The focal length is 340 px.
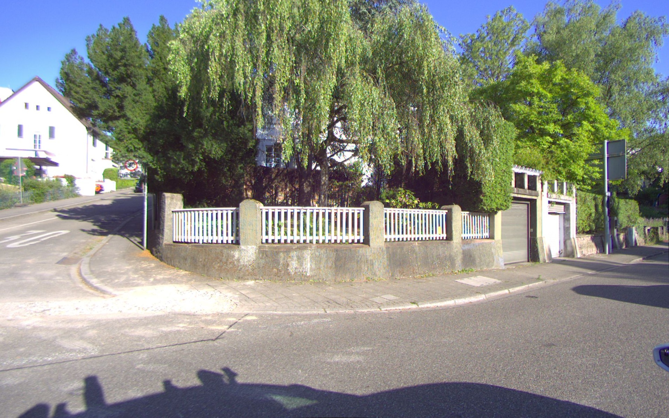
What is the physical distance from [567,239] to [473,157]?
1054 cm

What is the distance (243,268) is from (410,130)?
187 inches

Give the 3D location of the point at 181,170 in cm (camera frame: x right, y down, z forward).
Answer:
(-437, -112, 966)

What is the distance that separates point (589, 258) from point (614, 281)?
242 inches

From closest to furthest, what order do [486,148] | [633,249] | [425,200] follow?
[486,148] → [425,200] → [633,249]

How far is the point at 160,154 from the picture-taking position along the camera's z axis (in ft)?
31.4

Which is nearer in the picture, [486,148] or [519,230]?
[486,148]

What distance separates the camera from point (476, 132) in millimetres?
8867

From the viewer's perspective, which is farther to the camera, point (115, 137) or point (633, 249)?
point (633, 249)

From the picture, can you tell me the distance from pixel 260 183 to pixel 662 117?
83.5ft

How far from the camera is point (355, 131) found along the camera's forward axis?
7.53 metres

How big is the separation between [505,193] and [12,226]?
18051mm

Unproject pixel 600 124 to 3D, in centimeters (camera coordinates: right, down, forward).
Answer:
(1403, -443, 1826)

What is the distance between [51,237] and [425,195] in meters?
13.2

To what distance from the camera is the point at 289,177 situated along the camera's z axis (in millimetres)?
20915

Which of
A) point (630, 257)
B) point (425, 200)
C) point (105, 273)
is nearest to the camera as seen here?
point (105, 273)

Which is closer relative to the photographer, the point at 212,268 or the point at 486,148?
the point at 212,268

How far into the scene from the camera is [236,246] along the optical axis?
25.3ft

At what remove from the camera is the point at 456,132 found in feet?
30.0

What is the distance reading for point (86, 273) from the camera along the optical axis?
739cm

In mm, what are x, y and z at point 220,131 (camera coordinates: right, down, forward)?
(-3307, -2181, 9705)

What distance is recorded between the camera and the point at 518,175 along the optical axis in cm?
1277

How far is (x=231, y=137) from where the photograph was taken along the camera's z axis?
38.9ft
